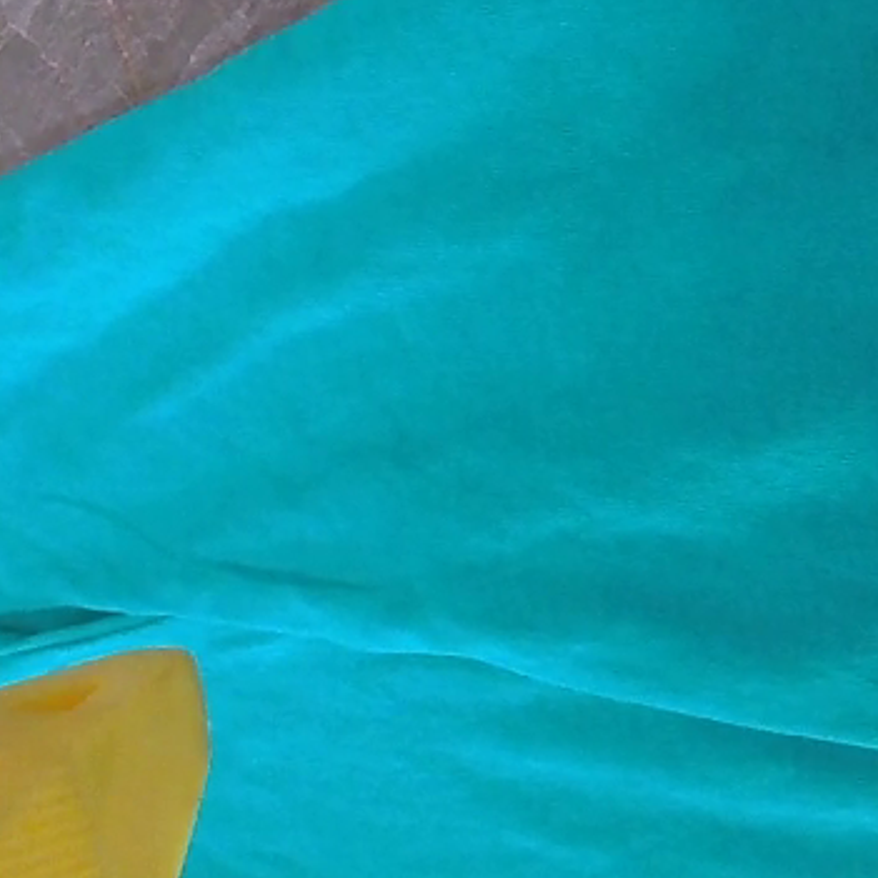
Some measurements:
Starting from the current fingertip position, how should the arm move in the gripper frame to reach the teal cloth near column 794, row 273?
Right: 3 cm; up: 2 cm; forward: 5 cm.
